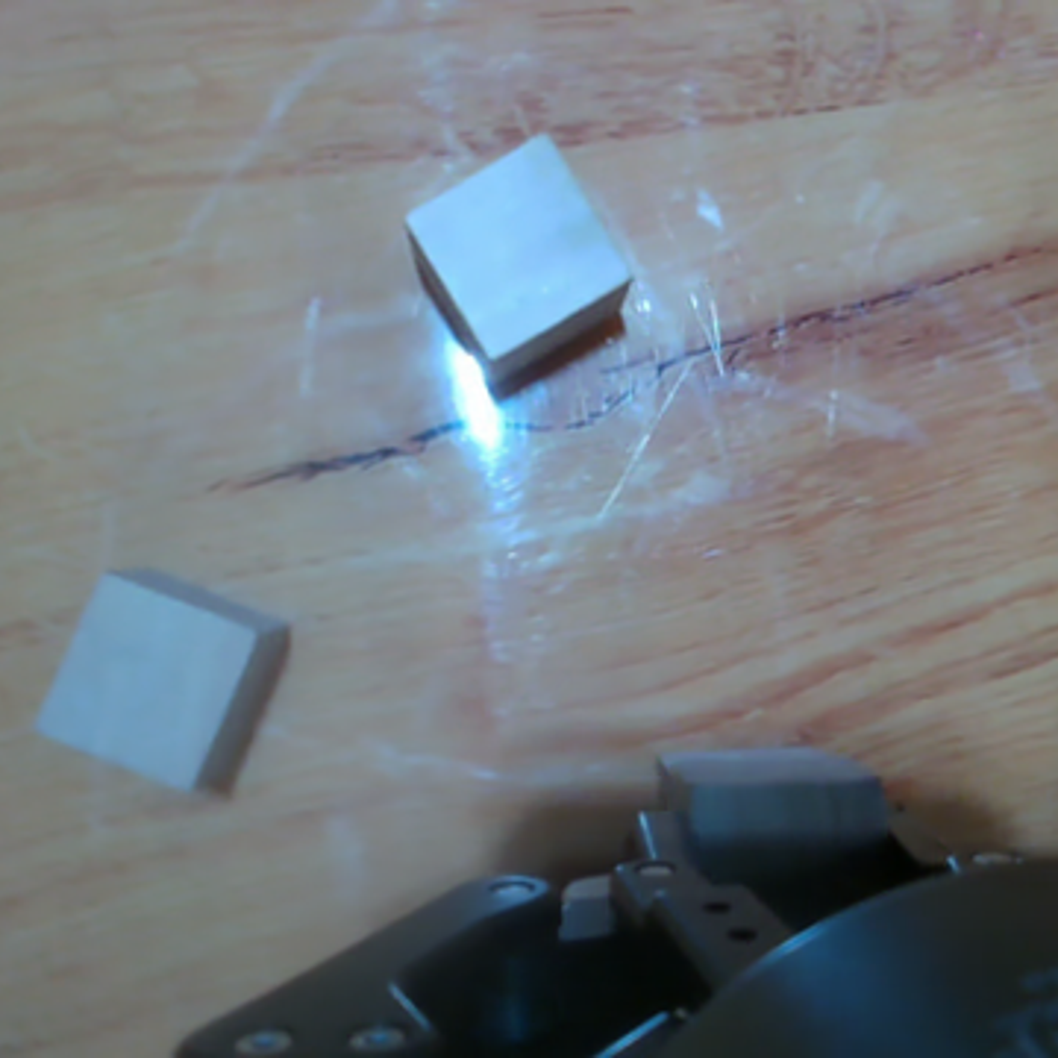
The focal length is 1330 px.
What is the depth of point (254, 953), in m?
0.258
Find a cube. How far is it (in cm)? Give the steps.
Position in the image: (524, 268)
Endpoints: (442, 307), (596, 215)
Size in the image = sqrt((596 - 442)^2 + (307 - 215)^2) = 179 px
True size: about 3.1 cm
Depth = focal length * true size / size in the image = 1330 * 3.1 / 179 = 23.0 cm
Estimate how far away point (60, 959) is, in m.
0.257
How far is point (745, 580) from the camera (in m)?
0.261
